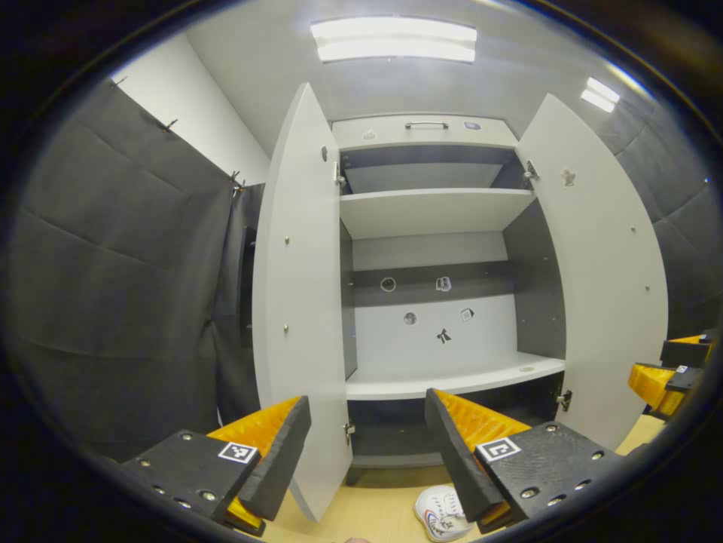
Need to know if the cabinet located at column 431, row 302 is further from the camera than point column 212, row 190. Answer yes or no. No
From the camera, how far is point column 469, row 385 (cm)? Somewhere near 37.7 cm.
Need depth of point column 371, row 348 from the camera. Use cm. Around 64.6 cm.
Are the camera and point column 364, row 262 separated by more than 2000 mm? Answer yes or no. No
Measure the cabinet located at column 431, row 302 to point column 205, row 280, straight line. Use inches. Straight line: 32.9 in.
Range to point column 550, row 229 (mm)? Depth: 431 mm.
